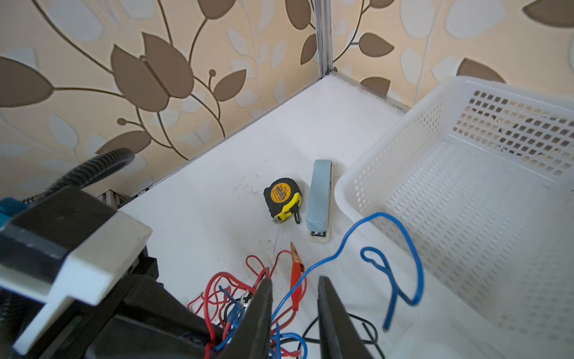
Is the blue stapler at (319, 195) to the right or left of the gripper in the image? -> right
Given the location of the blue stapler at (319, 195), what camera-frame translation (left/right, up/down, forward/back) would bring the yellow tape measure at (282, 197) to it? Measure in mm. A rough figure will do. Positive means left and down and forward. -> (-64, -7, -41)
